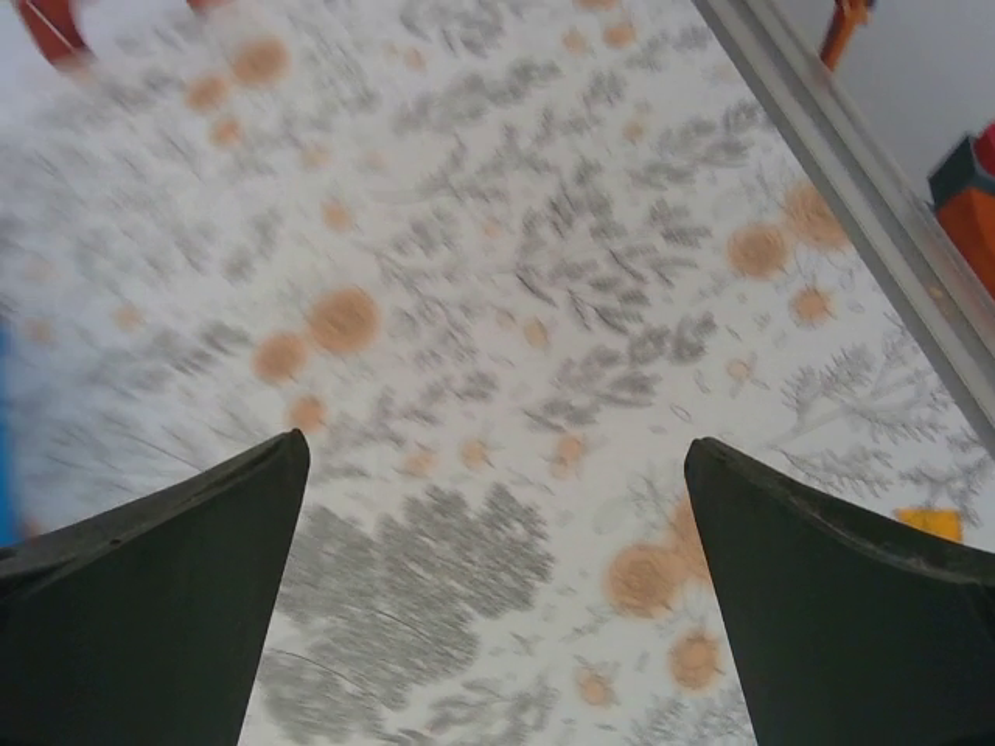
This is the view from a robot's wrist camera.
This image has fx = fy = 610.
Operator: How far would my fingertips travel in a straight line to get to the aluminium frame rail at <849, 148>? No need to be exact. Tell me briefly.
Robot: The aluminium frame rail at <849, 148> lies roughly 31 cm from the fingertips.
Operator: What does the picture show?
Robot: A gripper's two dark fingers are open above a white surface patterned with grey leaves and orange flowers, with a metal rail and a few partly visible coloured objects around the edges.
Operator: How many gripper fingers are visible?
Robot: Two gripper fingers are visible.
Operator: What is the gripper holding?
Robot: The gripper isn't holding anything.
